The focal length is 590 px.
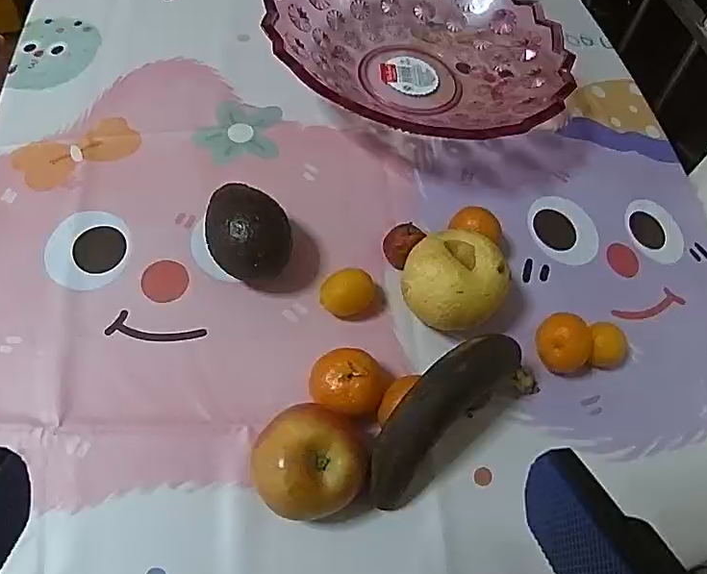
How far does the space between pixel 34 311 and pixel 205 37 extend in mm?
318

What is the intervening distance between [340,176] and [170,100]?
0.548 feet

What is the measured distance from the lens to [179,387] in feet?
1.202

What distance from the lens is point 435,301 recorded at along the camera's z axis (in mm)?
369

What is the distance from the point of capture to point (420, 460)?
329 mm

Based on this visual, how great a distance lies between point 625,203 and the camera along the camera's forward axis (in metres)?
0.499

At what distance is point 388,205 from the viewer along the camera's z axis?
1.503ft

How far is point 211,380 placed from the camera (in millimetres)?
373

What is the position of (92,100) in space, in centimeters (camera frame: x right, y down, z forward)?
(-22.9, -16.9, 47.4)

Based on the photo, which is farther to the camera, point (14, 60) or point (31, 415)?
point (14, 60)

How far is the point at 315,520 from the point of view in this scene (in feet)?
1.115

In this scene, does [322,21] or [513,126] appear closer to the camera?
[513,126]

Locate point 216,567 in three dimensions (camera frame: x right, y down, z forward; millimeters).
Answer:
(-77, 168, 317)

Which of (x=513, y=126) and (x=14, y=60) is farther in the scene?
(x=14, y=60)

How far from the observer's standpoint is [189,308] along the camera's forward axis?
0.394 metres

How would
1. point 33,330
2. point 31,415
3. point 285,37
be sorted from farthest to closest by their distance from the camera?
point 285,37
point 33,330
point 31,415

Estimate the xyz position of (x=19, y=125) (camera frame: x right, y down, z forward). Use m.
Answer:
(-0.292, -0.145, 0.451)

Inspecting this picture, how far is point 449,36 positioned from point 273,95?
0.198 m

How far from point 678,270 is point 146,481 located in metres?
0.460

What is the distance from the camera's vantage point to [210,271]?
40.9cm

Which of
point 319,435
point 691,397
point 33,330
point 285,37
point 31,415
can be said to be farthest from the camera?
point 285,37

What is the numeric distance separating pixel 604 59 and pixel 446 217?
336 millimetres

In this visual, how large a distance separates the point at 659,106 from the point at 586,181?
0.341 meters
